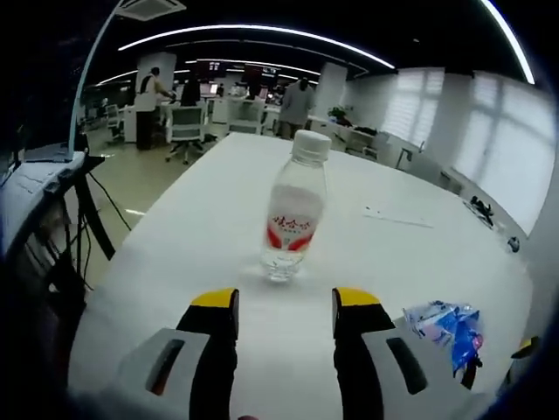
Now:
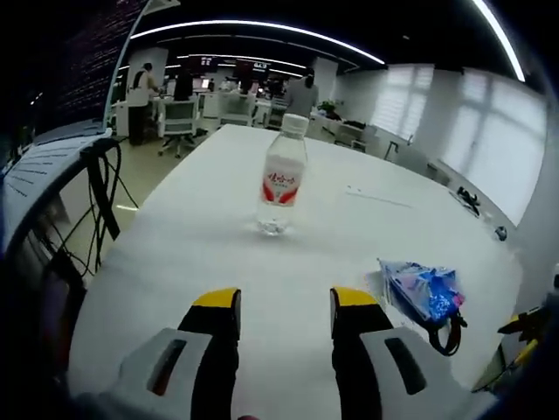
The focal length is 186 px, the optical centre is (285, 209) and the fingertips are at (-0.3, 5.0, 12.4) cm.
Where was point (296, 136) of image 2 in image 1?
[311, 162]
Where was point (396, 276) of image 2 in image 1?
[420, 324]
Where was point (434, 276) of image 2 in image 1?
[459, 321]
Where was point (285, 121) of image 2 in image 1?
[297, 141]
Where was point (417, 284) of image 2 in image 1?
[443, 338]
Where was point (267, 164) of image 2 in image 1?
[274, 200]
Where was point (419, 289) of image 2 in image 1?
[444, 343]
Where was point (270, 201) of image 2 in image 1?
[277, 248]
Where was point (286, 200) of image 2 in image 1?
[297, 247]
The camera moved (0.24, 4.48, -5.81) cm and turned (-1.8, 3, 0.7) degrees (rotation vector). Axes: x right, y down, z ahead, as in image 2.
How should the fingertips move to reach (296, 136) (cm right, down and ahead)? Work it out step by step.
Match in image 1: (311, 162)
Lens distortion: too large to triangulate
Estimated depth ≈ 21.2 cm
Right of the camera ≈ 1.3 cm
Down from the camera ≈ -8.8 cm
Offset = (right, down, depth) - fingertips = (1.3, -8.8, 21.2) - (-0.3, 5.0, 12.4) = (1.6, -13.8, 8.8) cm
Between the fingers? no
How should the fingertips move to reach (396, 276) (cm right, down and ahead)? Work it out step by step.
Match in image 1: (420, 324)
Lens distortion: too large to triangulate
Estimated depth ≈ 23.1 cm
Right of the camera ≈ 16.8 cm
Down from the camera ≈ 10.0 cm
Offset = (right, down, depth) - fingertips = (16.8, 10.0, 23.1) - (-0.3, 5.0, 12.4) = (17.1, 5.0, 10.7) cm
Between the fingers? no
